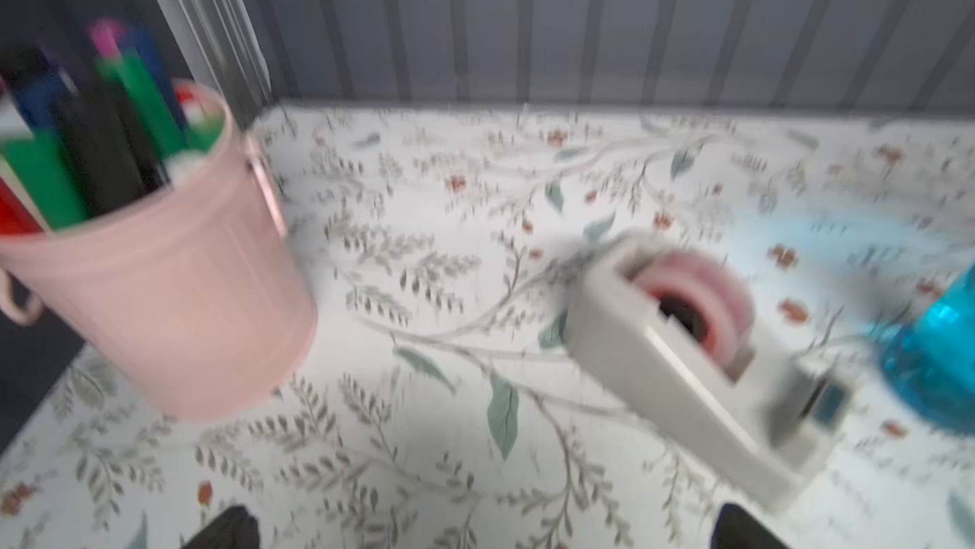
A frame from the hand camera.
Would the tape dispenser survive a crop that discards the right half of the image? no
Before grasping, the arm should get the tape dispenser into the image centre. Should the camera yaw left or right? right
